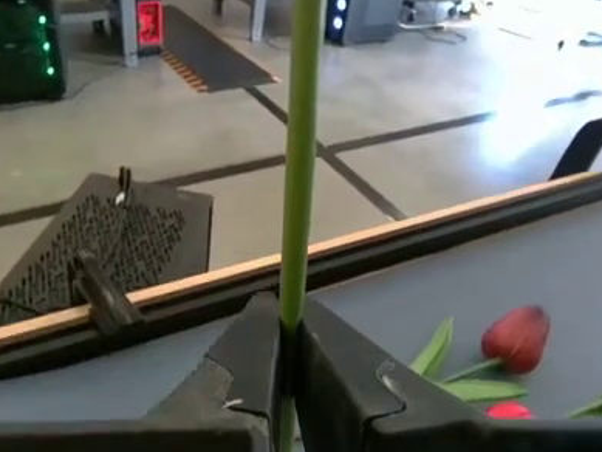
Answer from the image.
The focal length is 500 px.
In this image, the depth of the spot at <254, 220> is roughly 5.8ft.
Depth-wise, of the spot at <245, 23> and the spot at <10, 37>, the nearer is the spot at <10, 37>.
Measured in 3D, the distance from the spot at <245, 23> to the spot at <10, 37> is 5.6ft.
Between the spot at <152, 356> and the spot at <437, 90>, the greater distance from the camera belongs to the spot at <437, 90>.
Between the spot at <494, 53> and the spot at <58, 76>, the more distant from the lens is the spot at <494, 53>.
